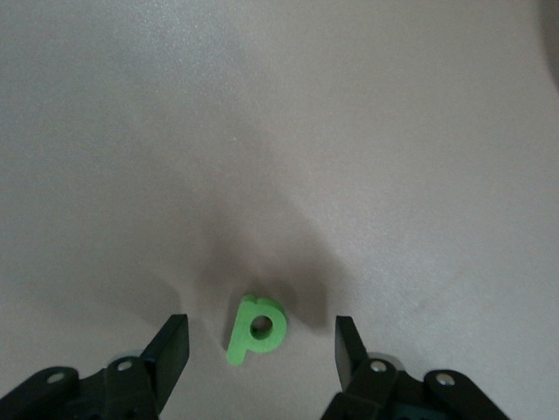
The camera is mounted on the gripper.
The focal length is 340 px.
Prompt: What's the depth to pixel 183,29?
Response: ~5.7 inches

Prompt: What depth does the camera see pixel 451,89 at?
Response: ~6.0 inches

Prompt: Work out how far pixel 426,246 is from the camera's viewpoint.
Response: ~6.4 inches

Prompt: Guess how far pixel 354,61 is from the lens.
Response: ~5.9 inches

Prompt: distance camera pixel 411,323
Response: ~6.5 inches

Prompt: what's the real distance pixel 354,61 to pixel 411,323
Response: ~5.0 inches

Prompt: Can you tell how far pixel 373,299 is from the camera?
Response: ~6.4 inches

